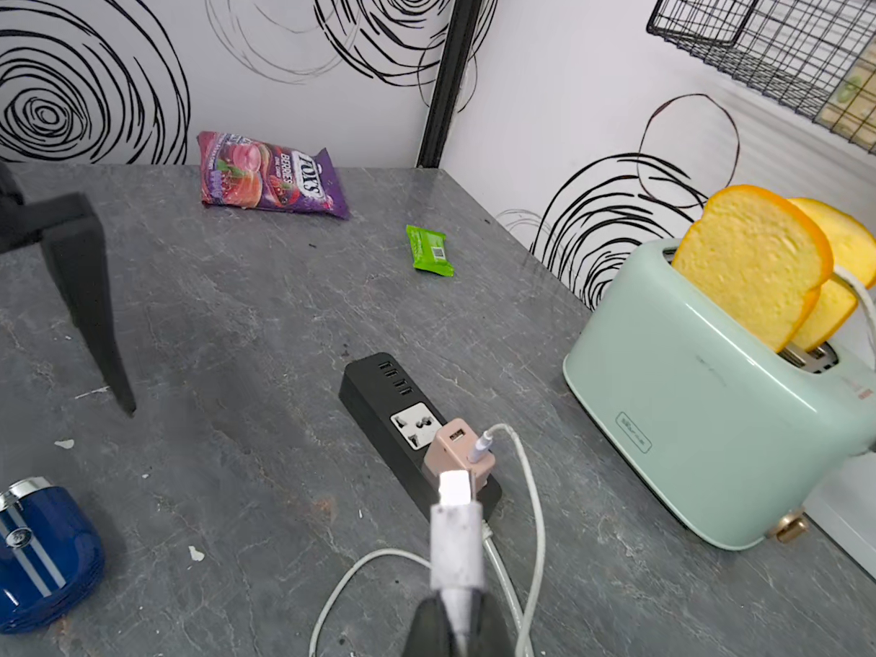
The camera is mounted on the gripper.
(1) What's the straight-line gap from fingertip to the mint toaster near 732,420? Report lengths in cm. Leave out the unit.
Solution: 34.5
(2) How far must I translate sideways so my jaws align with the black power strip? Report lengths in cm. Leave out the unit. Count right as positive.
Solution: -5.2
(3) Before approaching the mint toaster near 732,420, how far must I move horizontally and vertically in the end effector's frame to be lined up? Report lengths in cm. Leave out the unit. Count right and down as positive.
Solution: 20.8, 12.5
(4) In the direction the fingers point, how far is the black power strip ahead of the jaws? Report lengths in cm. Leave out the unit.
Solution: 25.9
